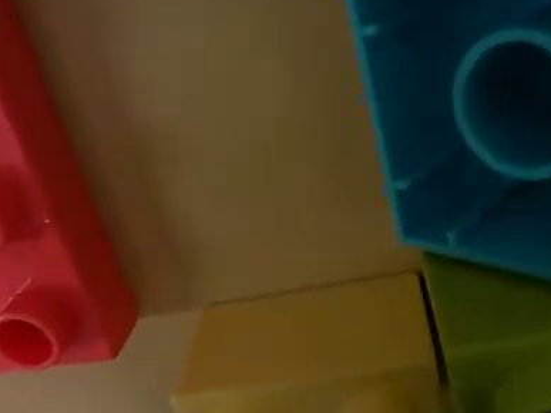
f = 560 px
**Question:** Does the point at <362, 235> appear closer to the camera than the point at <528, 26> in this picture?
**Answer:** No

**Question:** If you measured straight from the point at <195, 247> to the point at <10, 160> with a ruler, what would you get?
**Answer:** 2.6 cm

**Question:** how far away is the point at <10, 160> from the camera in this shot
**Answer:** 6.5 cm

**Question:** What depth would a depth sensor at the camera report for the point at <471, 174>?
**Answer:** 5.9 cm

**Question:** distance camera the point at <232, 67>
**Answer:** 6.9 cm

**Question:** If I drew a straight line from the point at <471, 174> to the point at <153, 183>, how long would it be?
**Answer:** 4.1 cm

**Question:** Does the point at <195, 247> fall at a range of less than 4 cm from the camera?
**Answer:** No

**Question:** Need depth of the point at <153, 183> from the camera.
**Answer:** 7.6 cm

